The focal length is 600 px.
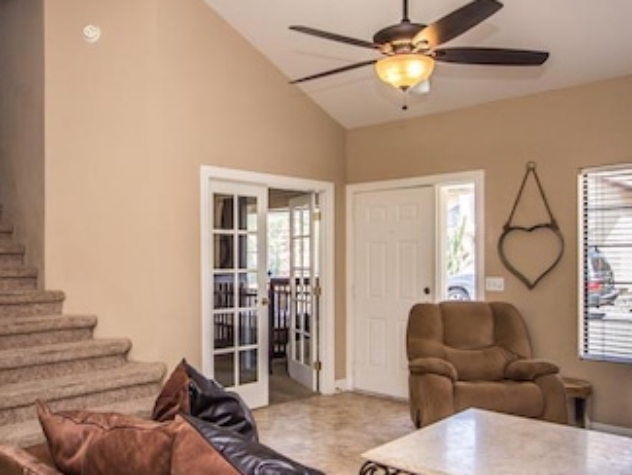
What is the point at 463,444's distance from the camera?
108 inches

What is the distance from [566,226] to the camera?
4774 mm

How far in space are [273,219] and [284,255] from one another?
0.44 m

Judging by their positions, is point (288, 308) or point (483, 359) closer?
point (483, 359)

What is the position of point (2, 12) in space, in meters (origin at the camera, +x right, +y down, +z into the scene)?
(-2.75, -1.96, 5.06)

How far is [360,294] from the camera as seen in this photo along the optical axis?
590cm

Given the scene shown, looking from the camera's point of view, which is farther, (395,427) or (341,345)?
(341,345)

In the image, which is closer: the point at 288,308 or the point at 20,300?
the point at 20,300

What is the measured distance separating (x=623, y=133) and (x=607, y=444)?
2607 mm

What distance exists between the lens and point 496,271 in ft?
16.7

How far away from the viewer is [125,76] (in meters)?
4.39

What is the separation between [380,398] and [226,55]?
3.35 metres

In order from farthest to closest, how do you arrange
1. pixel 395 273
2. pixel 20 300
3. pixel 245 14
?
pixel 395 273
pixel 245 14
pixel 20 300

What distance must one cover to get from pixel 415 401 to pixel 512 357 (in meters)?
0.86

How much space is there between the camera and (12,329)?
3759mm

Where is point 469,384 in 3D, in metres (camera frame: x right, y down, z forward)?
(1.04, 1.01, 4.17)

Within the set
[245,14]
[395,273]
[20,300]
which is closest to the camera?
[20,300]

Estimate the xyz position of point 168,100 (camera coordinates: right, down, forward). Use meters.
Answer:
(-1.12, -1.02, 4.43)

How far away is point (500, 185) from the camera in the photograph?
5.10 m

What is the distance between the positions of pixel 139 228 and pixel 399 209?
2.49m

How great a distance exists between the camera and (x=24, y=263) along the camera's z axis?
4.59 metres

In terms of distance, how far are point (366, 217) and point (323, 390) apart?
1725 mm

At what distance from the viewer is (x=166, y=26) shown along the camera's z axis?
175 inches
